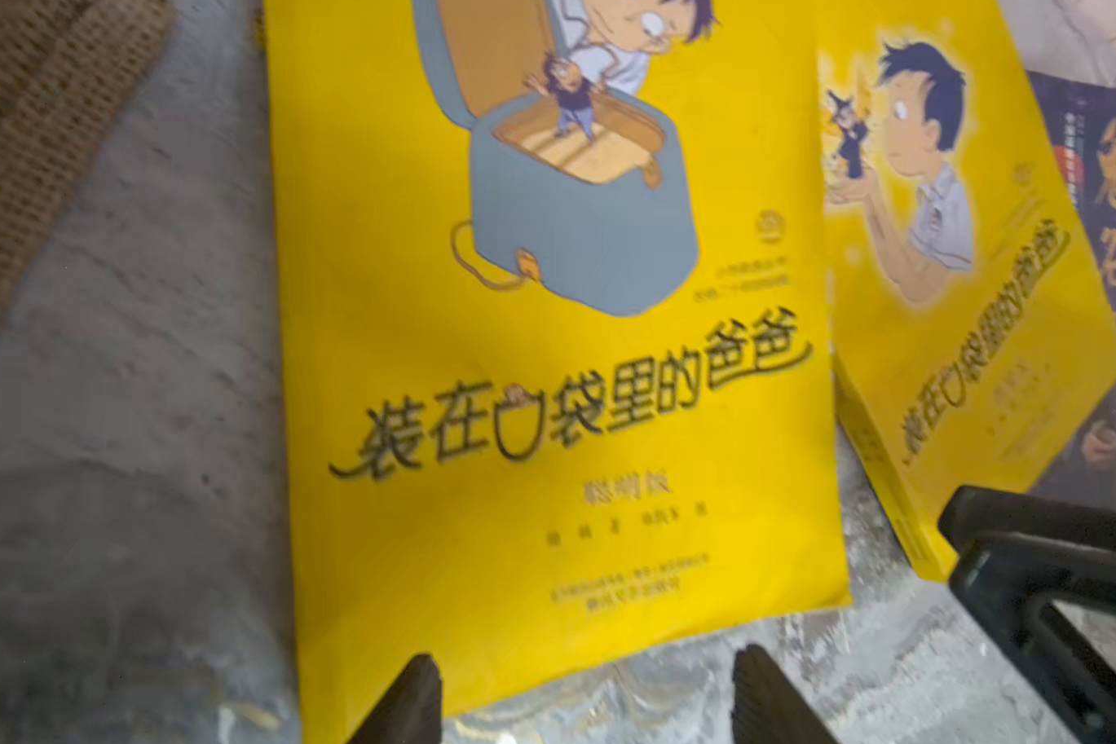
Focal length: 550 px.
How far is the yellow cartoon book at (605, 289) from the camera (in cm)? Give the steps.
True size ≈ 14.2 cm
Edges: (281, 308), (823, 277)
Size in the image = sqrt((823 - 281)^2 + (308 - 277)^2) = 543 px
Distance from the camera = focal length * true size / size in the image = 550 * 14.2 / 543 = 14.4 cm
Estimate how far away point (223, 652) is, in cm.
10.9
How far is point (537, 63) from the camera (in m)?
0.132
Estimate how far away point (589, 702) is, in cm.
14.9
